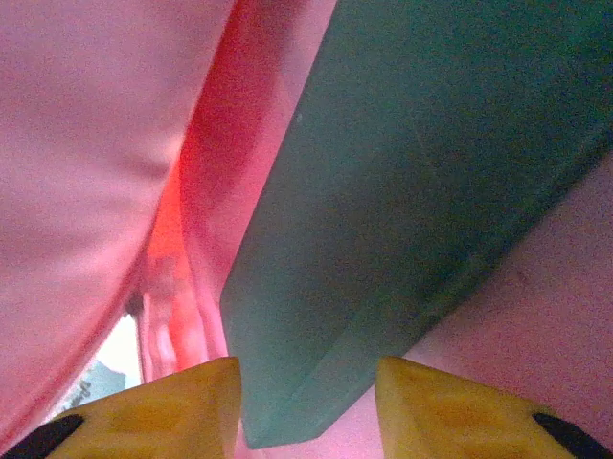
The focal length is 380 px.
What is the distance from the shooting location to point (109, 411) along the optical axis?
0.212ft

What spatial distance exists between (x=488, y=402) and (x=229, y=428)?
0.053 meters

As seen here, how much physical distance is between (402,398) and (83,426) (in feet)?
0.182

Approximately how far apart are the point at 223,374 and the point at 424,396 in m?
0.041

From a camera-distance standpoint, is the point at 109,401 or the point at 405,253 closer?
the point at 109,401

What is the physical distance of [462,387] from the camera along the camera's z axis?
7.3 cm

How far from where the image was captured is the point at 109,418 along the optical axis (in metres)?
0.063

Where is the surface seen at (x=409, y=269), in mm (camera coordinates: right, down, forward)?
(25, 9, 90)

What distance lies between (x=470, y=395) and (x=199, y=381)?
2.10 inches

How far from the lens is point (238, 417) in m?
0.089

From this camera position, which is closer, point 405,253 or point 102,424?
point 102,424

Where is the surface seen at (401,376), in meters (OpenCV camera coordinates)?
(0.020, 0.030, 0.078)

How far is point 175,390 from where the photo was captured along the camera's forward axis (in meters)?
0.072

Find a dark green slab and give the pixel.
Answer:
[412,191]

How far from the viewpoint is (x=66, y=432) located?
0.059 meters

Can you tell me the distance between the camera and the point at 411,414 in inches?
2.58

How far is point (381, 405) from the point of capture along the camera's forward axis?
0.087 metres
